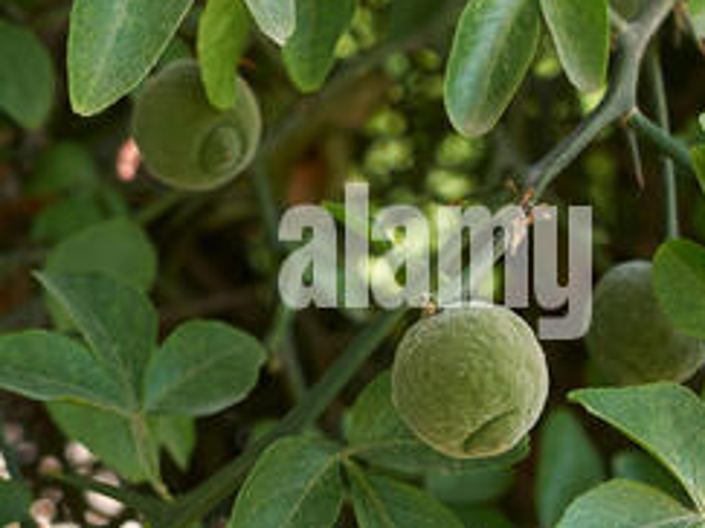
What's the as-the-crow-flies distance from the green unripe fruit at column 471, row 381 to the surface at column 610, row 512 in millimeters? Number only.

38

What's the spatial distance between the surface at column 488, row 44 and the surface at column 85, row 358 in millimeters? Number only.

126

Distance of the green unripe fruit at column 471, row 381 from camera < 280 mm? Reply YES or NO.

NO

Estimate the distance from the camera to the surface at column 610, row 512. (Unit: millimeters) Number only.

527

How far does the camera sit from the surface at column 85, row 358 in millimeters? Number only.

611

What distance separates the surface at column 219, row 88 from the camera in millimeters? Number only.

611

